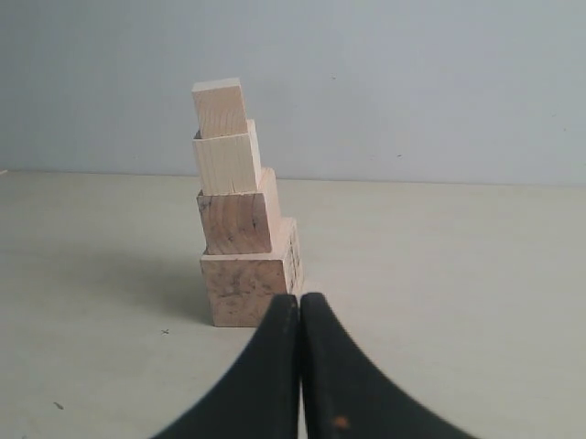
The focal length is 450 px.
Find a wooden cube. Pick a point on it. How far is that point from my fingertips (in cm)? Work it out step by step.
Where the fingertips would meet: pixel (297, 329), depth ≈ 12.0 cm
Wooden cube: pixel (243, 283), depth ≈ 41.0 cm
Ahead = object depth − fingertip depth = 41.0 − 12.0 = 29.0 cm
Right of the fingertips ≈ -4.6 cm
Down from the fingertips ≈ 4.0 cm
Straight-line distance = √(ahead² + right² + down²) = √(29.0² + (-4.6)² + 4.0²) = 29.6 cm
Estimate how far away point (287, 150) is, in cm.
73.7
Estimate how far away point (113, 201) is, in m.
0.752
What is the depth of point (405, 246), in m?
0.535
